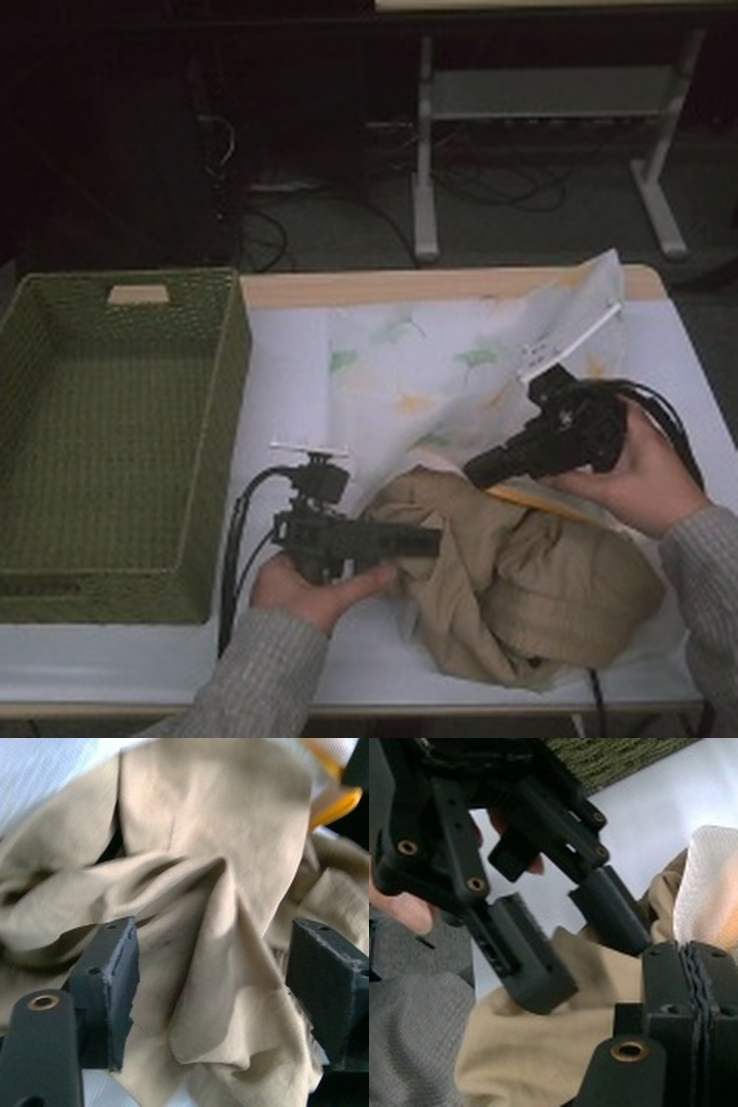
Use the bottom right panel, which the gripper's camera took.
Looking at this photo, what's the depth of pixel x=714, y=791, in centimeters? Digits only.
30.6
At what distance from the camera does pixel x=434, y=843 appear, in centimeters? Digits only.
16.7
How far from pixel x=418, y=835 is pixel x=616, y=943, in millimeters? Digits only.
88
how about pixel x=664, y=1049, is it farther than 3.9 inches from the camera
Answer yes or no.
No
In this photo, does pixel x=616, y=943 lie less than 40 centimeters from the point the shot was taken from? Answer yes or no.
Yes
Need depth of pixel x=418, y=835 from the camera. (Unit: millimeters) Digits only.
164
